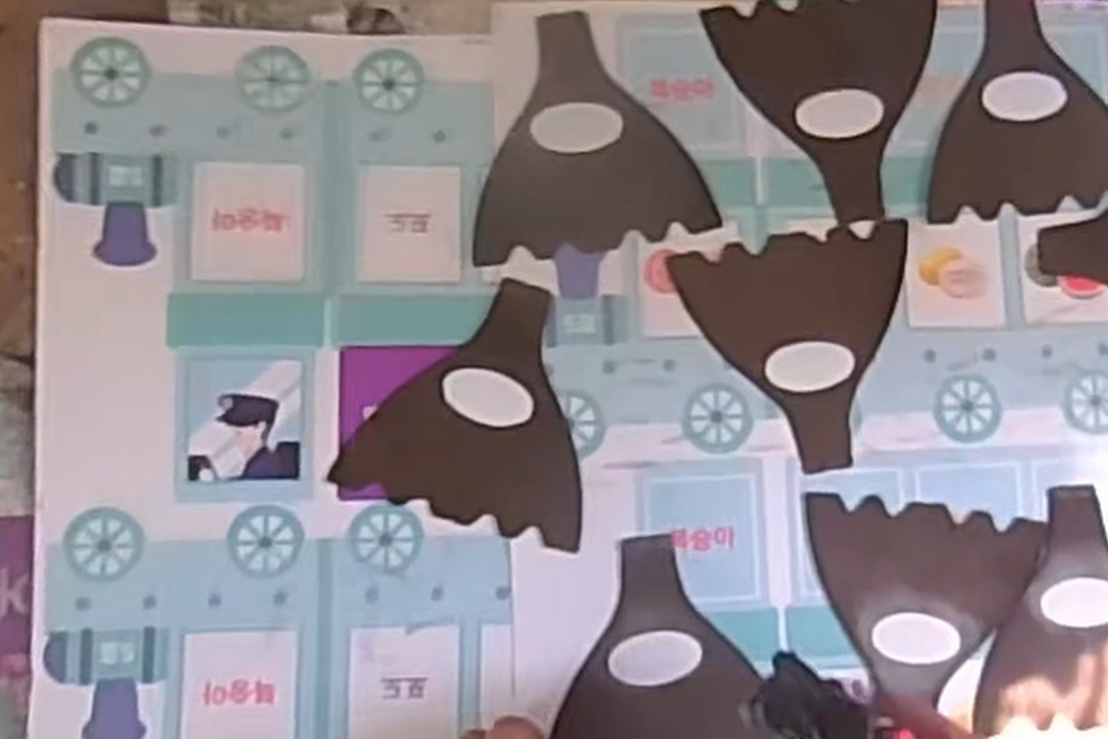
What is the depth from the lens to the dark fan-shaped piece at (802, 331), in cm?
67.7
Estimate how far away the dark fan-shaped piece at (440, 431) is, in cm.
65.5
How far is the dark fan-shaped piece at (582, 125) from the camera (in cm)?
67.0
